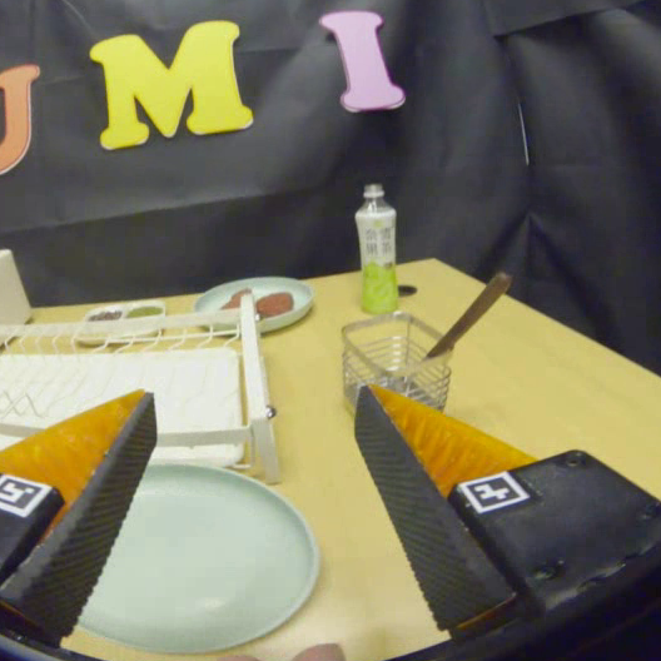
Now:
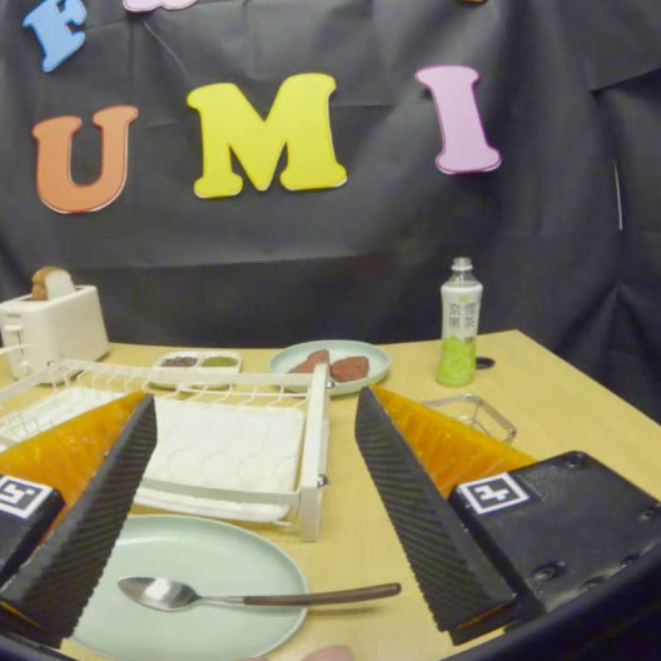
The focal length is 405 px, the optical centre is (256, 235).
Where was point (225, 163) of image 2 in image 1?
[131, 113]
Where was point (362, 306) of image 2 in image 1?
[277, 242]
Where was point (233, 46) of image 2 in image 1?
[136, 0]
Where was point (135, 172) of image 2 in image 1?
[40, 130]
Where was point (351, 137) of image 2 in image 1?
[255, 80]
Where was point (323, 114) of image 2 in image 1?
[228, 59]
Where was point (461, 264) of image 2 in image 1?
[372, 191]
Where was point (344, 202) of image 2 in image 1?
[251, 142]
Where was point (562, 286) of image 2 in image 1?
[474, 216]
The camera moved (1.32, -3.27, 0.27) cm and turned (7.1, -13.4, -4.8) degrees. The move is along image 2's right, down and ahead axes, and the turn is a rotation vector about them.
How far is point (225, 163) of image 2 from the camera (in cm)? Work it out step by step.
Same point in image 1: (131, 113)
Lens distortion: too large to triangulate
Depth by eye: about 92.6 cm
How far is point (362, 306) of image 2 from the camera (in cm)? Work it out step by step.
Same point in image 1: (277, 242)
Lens distortion: too large to triangulate
Depth by eye: about 88.6 cm
